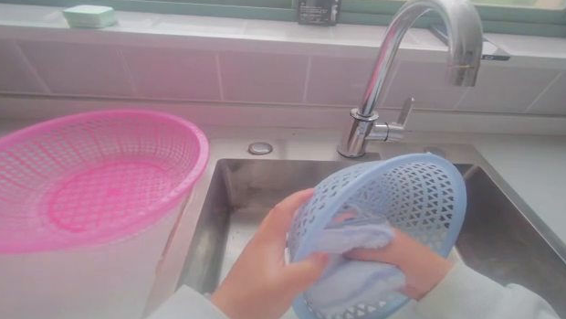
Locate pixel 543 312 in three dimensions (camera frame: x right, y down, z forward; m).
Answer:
(0.219, 0.168, 0.262)

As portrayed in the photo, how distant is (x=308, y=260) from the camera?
0.26m

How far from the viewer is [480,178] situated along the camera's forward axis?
1.610 ft

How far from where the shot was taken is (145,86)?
0.51m

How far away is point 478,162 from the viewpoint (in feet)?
1.64

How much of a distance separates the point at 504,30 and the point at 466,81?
0.53 m

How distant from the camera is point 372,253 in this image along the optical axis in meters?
0.29

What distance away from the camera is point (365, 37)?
0.45 metres

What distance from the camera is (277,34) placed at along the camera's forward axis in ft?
1.45

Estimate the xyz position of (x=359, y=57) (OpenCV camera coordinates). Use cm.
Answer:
(12.8, -22.7, 45.0)

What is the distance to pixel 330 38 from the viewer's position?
0.44m

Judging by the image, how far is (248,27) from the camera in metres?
0.46

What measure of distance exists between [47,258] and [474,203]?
0.61 m

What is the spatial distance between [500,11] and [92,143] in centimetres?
82.6

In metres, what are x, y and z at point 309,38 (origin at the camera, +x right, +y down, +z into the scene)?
(0.044, -0.264, 0.438)

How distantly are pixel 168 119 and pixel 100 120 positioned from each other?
108 millimetres
